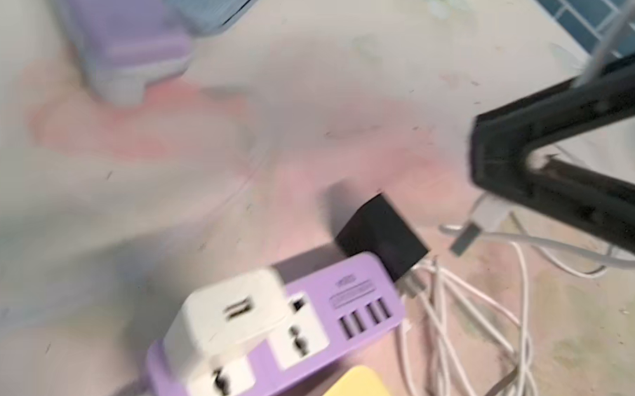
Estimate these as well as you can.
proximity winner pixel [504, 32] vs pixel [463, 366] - Pixel [463, 366]
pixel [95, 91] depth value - 13 inches
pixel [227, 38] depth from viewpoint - 16 inches
